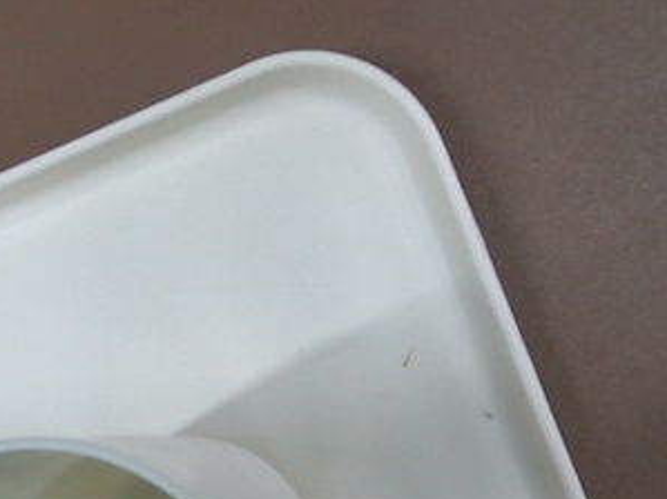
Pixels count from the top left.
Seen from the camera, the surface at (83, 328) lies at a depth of 8.3 inches.
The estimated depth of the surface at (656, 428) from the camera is 7.7 inches.
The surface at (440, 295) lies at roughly 7.9 inches from the camera.
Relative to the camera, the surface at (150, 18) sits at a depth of 8.6 inches.
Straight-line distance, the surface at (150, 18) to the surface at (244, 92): 1.4 inches.
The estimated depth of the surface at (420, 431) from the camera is 7.8 inches.
